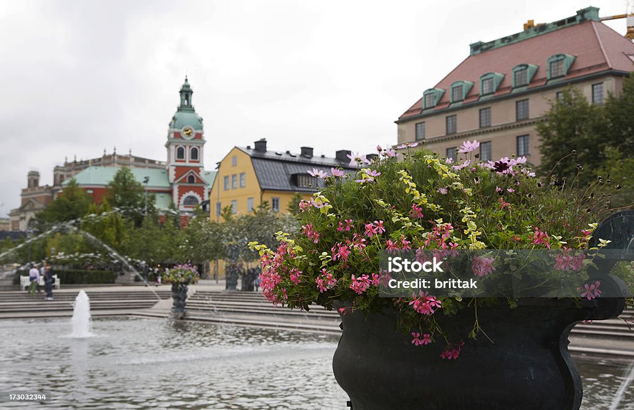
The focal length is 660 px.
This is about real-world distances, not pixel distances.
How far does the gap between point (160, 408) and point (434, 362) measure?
5.87 metres

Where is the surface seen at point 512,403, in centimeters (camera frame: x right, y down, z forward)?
(96, 97, 322)

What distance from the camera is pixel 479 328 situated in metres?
3.25

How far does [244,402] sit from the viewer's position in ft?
28.6

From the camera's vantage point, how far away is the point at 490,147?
48125 mm

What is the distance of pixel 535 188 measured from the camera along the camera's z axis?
3.81m

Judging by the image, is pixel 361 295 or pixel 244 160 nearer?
pixel 361 295

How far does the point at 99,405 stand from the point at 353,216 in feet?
20.1

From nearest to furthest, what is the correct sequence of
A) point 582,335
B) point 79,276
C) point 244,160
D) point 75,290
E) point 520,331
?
point 520,331
point 582,335
point 75,290
point 79,276
point 244,160

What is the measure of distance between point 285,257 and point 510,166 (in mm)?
1437

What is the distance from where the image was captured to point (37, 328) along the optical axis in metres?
20.8

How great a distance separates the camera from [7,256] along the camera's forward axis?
6000 centimetres

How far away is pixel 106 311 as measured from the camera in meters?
27.5

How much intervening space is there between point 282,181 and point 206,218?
33.9 ft

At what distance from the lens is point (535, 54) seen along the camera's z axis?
4819 cm

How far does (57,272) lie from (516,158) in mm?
43505

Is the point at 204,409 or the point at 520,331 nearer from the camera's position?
the point at 520,331

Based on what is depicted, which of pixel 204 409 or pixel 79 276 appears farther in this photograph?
pixel 79 276

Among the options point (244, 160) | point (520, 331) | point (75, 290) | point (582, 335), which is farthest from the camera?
point (244, 160)

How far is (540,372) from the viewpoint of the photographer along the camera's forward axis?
130 inches

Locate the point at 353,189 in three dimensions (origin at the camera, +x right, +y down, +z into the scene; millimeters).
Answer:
(216, -92, 3846)

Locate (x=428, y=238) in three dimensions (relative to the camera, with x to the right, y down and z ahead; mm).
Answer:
(554, 164, 3256)

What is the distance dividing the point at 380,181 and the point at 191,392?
6.71 meters
